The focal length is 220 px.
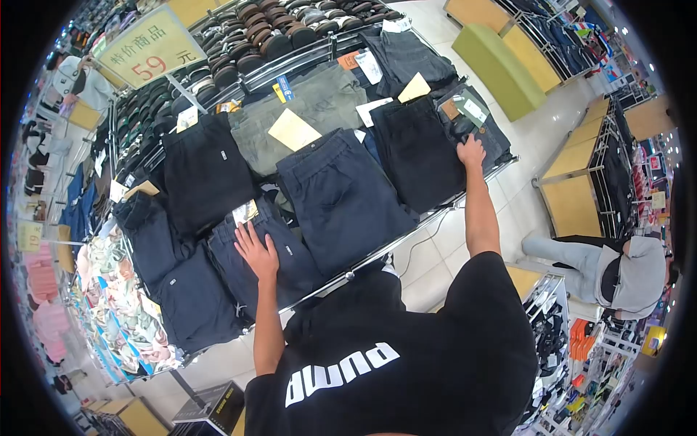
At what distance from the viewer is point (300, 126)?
52.2 cm

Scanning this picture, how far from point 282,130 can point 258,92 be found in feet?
1.174

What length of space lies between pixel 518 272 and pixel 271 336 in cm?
182.5

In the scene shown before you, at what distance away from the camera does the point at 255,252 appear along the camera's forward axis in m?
0.558

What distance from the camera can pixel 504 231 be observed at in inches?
57.76

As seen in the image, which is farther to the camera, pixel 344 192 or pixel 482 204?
pixel 344 192

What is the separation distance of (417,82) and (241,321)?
0.900 metres

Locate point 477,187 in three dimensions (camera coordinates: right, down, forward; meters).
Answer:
(0.306, -0.072, 0.461)

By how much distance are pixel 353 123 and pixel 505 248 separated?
5.343 feet

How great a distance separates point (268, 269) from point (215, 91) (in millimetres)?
637

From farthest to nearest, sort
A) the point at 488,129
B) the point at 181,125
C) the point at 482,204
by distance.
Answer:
the point at 488,129 → the point at 181,125 → the point at 482,204

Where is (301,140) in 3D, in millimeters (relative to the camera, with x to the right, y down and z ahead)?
(-123, -205, 552)

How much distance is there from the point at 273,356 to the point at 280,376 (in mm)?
86

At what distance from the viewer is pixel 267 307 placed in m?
0.473

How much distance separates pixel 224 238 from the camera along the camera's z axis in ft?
1.837

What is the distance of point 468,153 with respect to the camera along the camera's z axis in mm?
538

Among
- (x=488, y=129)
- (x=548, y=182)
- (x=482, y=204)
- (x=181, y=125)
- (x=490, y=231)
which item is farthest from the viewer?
(x=548, y=182)

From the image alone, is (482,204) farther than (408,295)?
No

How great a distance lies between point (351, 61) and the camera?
63.2cm

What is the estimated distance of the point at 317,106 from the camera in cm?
57.9

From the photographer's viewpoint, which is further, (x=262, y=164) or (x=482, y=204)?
(x=262, y=164)

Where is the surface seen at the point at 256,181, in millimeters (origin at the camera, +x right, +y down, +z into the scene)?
(-298, -121, 678)

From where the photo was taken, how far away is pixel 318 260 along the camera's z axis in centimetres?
60.4
